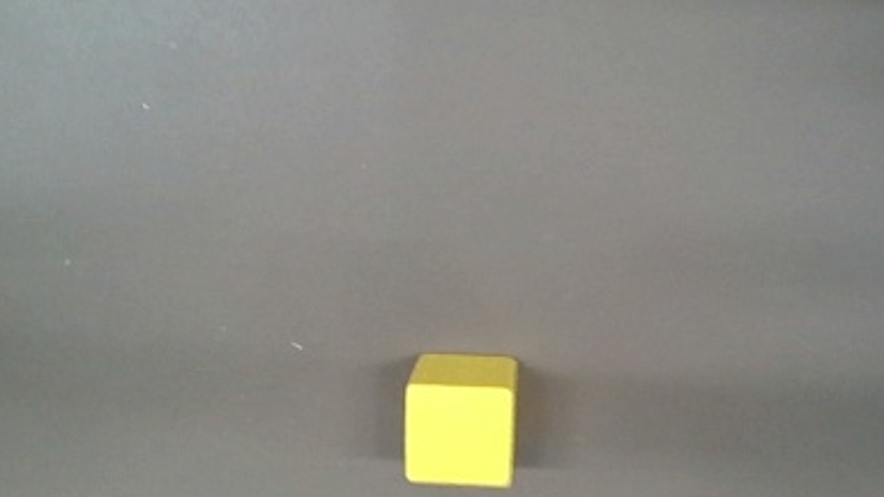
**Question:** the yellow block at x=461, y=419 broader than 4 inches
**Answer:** Nope

